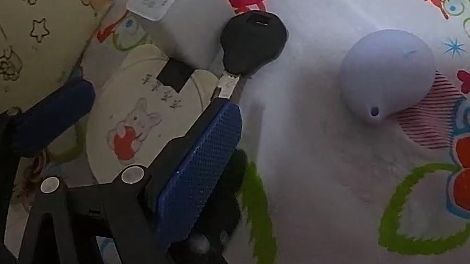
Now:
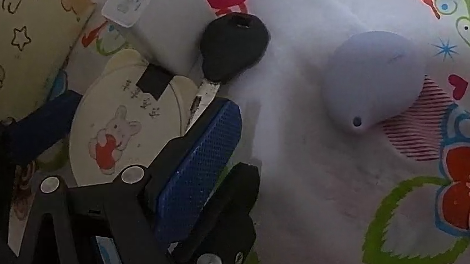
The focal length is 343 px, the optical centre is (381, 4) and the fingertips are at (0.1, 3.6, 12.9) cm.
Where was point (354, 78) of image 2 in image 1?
[370, 71]
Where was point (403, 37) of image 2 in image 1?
[415, 36]
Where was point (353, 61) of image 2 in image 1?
[369, 57]
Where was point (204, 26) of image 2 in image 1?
[224, 23]
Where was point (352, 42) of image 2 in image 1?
[366, 40]
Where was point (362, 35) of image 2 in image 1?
[376, 33]
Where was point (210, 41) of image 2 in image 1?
[231, 37]
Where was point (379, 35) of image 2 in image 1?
[392, 33]
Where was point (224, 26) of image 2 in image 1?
[244, 23]
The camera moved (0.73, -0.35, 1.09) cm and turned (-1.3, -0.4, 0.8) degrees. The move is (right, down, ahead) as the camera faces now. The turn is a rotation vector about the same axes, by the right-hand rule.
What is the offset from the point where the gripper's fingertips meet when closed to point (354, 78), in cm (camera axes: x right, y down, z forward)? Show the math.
In image 1: (370, 71)
Lens distortion: small
Without the rotation = (370, 71) rotated by (1.3, 0.4, -0.8) degrees = (373, 63)
Parallax in x = 373 - 354 = 19 px
Pixels from centre = 373 - 381 = -8 px
Depth = (focal length * move right - pixels from centre * move ahead) / parallax = (343 * 0.73 - (-8) * 1.09) / 19 = (250.39 - (-8.72)) / 19 = 259.11 / 19 = 13.6 cm
Right of the camera = (x - centre x) * depth / focal length = (354 - 381) * 13.6 / 343 = -1.1 cm
Down from the camera = (y - centre y) * depth / focal length = (78 - 4) * 13.6 / 343 = 2.9 cm
Offset = (right, down, depth) - fingertips = (-1.1, 2.9, 13.6) - (0.1, 3.6, 12.9) = (-1.2, -0.7, 0.7) cm
Is that point where the fingertips would close? maybe
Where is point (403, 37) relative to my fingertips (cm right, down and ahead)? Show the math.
In image 1: (415, 36)
Lens distortion: small
Without the rotation = (415, 36) rotated by (1.3, 0.4, -0.8) degrees = (418, 28)
Parallax in x = 418 - 403 = 15 px
Pixels from centre = 418 - 381 = 37 px
Depth = (focal length * move right - pixels from centre * move ahead) / parallax = (343 * 0.73 - 37 * 1.09) / 15 = (250.39 - 40.33) / 15 = 210.06 / 15 = 14.0 cm
Right of the camera = (x - centre x) * depth / focal length = (403 - 381) * 14.0 / 343 = 0.9 cm
Down from the camera = (y - centre y) * depth / focal length = (37 - 4) * 14.0 / 343 = 1.3 cm
Offset = (right, down, depth) - fingertips = (0.9, 1.3, 14.0) - (0.1, 3.6, 12.9) = (0.8, -2.3, 1.1) cm
Is that point where the fingertips would close? no
